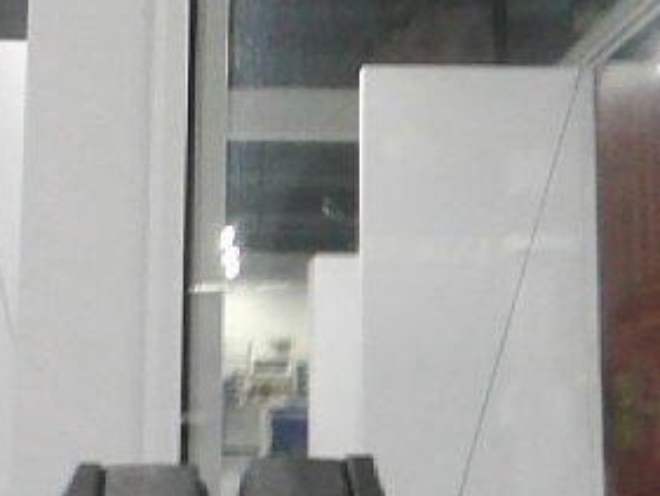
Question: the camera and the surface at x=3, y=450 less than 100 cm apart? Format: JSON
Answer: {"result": true}

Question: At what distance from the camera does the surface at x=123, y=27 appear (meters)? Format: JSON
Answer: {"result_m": 0.486}

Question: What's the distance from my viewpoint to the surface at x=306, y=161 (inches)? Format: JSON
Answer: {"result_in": 20.9}

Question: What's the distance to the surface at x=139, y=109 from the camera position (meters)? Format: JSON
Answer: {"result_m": 0.487}

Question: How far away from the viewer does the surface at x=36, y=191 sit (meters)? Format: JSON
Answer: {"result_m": 0.472}

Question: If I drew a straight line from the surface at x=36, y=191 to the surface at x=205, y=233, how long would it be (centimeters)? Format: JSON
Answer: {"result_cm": 7.7}

